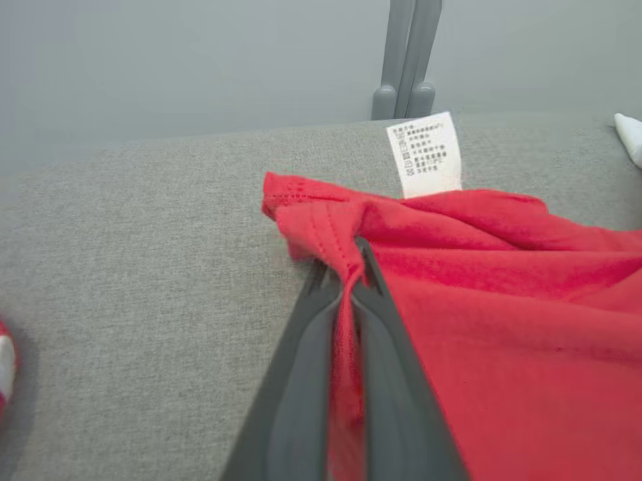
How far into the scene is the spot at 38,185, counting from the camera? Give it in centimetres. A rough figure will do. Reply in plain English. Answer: The distance between the lens and the spot at 38,185 is 24 cm.
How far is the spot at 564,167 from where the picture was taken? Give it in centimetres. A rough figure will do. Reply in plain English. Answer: The camera sees the spot at 564,167 at a depth of 23 cm.
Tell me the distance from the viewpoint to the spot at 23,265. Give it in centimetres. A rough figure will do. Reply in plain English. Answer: Measured from the camera, the spot at 23,265 is 19 cm away.
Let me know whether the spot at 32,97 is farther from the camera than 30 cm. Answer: Yes
